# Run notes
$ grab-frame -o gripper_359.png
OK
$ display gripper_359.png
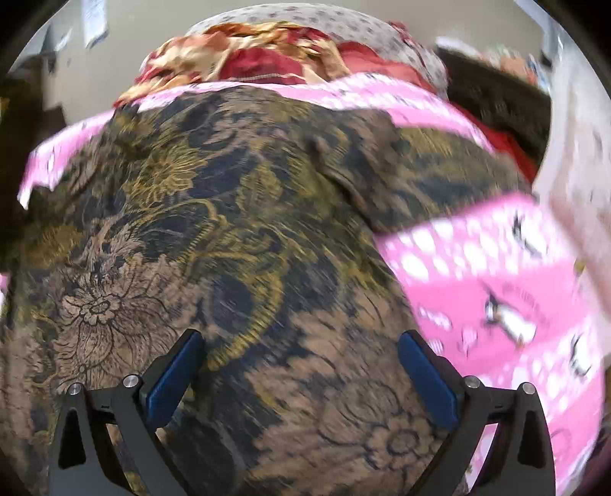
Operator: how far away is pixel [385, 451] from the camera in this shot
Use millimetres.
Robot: 73
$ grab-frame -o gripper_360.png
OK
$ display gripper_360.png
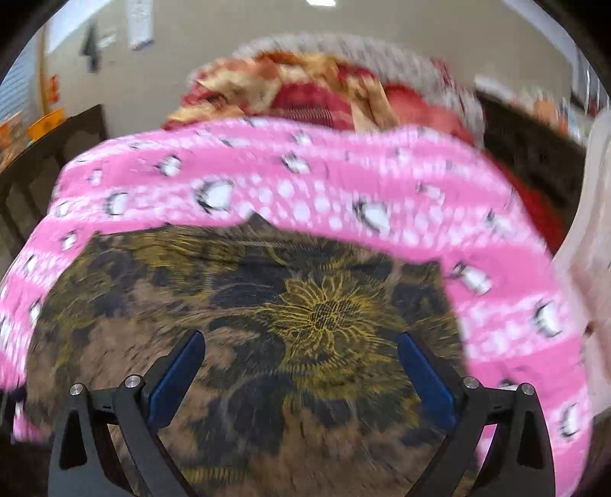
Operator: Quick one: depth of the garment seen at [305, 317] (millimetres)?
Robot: 180
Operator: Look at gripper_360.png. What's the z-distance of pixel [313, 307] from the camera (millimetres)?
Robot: 186
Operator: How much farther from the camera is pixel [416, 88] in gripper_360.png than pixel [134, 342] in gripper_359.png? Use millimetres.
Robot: 555
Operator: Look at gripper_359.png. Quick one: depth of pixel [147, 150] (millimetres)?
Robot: 203
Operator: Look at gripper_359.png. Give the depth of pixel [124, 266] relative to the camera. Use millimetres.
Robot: 135
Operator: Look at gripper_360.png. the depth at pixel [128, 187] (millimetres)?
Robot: 284
